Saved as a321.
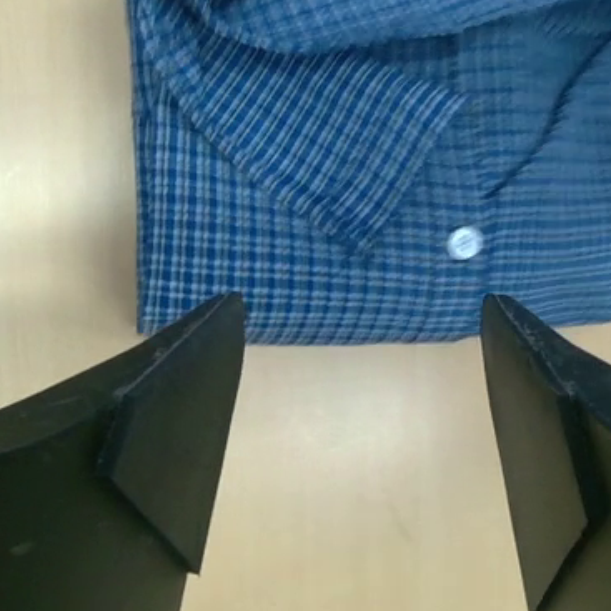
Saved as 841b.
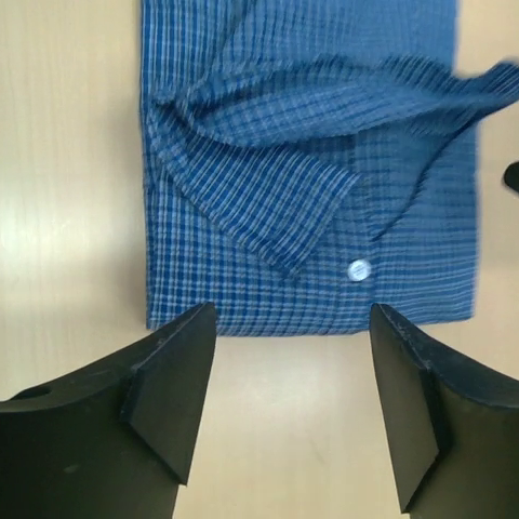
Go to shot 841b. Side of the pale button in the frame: right.
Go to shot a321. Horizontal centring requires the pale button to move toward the left.
